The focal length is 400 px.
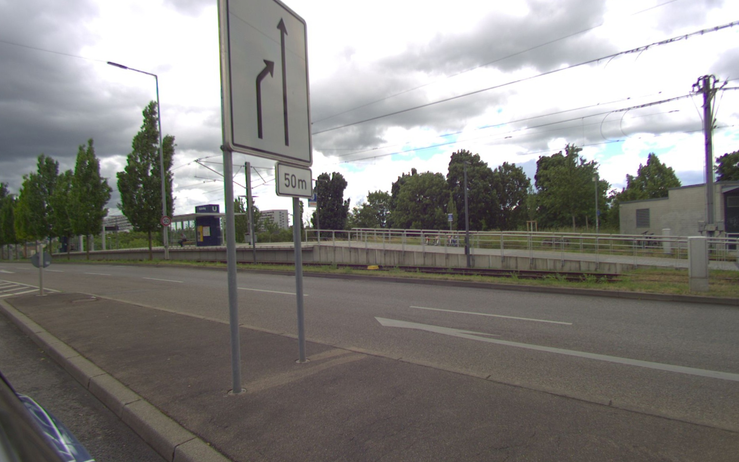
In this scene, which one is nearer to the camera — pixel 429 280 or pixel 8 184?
pixel 429 280

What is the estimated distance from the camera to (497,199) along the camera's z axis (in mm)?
42850

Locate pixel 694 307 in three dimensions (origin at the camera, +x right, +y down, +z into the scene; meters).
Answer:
(6.12, 1.40, 7.48)

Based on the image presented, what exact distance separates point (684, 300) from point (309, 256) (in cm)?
1917

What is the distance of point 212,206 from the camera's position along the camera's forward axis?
113 feet

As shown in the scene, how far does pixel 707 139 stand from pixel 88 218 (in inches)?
1617

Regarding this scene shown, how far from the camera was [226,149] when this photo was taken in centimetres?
336

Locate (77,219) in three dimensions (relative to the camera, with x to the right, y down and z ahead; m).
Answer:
(-23.42, -0.87, 31.63)

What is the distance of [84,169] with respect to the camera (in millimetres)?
32065

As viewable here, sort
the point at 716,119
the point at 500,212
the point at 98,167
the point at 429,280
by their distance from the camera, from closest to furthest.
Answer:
the point at 429,280
the point at 716,119
the point at 98,167
the point at 500,212

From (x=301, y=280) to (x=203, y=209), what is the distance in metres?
24.7

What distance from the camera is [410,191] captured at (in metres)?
45.7

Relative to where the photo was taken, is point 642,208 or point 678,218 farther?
point 642,208

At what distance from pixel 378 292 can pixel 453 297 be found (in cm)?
203

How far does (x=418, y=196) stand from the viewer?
47.3 meters

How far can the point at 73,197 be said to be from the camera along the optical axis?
105 feet

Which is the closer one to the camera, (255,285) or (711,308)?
(711,308)

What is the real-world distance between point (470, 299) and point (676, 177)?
43619 millimetres

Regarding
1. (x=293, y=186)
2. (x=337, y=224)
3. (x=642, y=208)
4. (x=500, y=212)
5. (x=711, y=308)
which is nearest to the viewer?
(x=293, y=186)

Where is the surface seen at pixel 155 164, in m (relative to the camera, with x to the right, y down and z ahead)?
(-14.59, -4.40, 26.95)

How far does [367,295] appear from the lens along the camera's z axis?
980 centimetres

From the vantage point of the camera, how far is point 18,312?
7.62 meters

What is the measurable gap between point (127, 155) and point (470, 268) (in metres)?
23.7
